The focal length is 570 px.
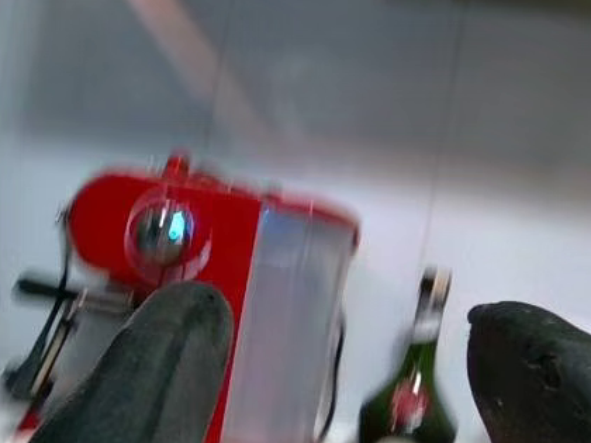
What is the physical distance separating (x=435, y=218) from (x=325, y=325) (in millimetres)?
241

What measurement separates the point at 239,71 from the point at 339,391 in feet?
1.322

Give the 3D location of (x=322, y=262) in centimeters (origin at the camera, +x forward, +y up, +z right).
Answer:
(47.6, -3.5, 2.3)

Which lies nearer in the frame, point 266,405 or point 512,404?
point 512,404

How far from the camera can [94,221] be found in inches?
18.66

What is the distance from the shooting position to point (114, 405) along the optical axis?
0.198 feet

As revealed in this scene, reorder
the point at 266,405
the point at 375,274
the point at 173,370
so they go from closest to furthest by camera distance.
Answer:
the point at 173,370
the point at 266,405
the point at 375,274

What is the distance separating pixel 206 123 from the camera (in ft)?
2.315

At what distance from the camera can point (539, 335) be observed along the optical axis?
0.252 ft

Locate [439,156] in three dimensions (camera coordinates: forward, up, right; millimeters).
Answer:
(677, 76, 171)

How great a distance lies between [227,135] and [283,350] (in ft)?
1.076

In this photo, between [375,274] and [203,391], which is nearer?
[203,391]

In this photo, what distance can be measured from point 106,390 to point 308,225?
0.403 meters

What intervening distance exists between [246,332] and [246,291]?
33 mm

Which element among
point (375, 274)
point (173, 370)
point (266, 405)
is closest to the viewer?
point (173, 370)

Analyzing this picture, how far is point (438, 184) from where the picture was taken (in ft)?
2.203

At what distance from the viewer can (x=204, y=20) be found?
0.713 meters

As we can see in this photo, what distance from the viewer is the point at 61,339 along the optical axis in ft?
1.636

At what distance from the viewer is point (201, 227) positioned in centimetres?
45.5

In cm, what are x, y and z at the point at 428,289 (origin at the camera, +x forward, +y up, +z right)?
(56.2, -6.8, 13.3)

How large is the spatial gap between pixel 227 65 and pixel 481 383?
66.2 centimetres

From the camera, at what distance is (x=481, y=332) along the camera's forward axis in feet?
0.307

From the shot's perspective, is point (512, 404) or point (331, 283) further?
point (331, 283)
